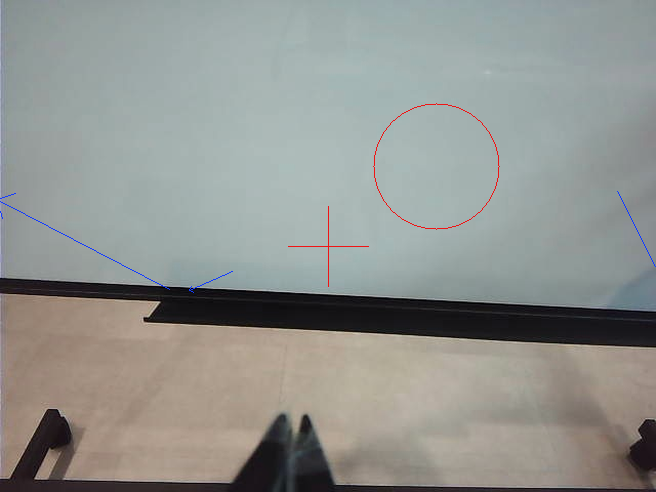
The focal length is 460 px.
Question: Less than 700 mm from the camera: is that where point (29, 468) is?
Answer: yep

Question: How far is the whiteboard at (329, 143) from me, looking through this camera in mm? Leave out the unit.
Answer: 506

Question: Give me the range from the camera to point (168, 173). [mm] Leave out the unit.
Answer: 534

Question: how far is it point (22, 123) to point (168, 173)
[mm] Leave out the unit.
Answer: 160

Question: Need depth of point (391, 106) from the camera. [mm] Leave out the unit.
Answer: 481

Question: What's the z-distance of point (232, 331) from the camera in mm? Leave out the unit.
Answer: 571

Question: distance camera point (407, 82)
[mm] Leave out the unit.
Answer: 466

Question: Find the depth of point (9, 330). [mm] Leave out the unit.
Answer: 564

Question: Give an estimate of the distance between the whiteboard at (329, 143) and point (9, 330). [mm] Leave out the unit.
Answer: 448

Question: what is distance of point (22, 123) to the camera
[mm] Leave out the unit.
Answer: 507

